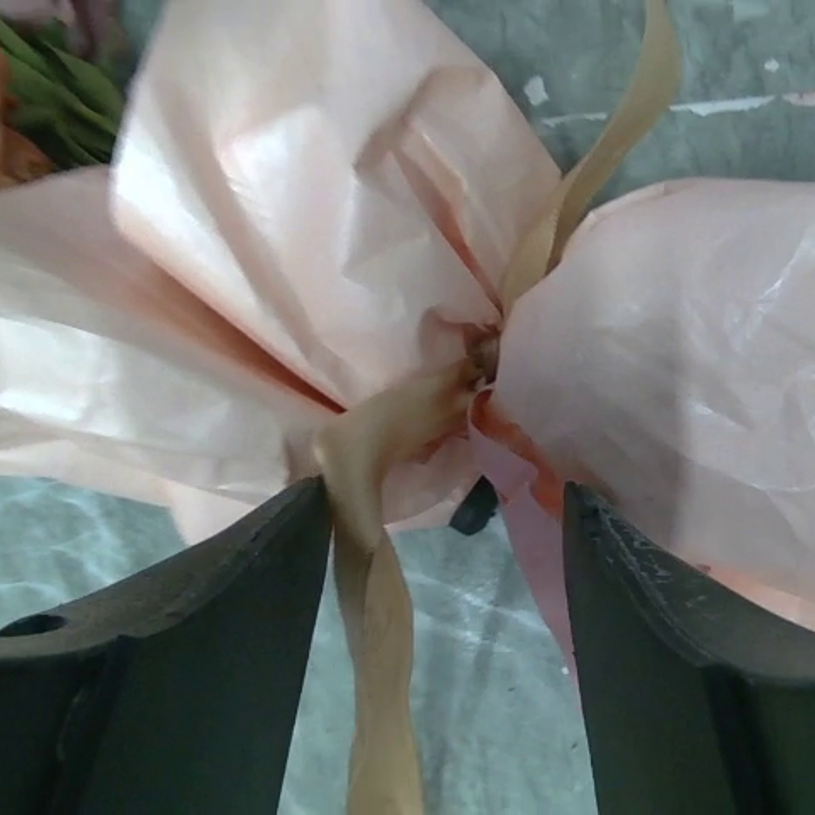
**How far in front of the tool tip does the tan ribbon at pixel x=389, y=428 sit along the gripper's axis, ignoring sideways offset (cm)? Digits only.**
1.2

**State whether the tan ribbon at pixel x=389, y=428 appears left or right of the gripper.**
left

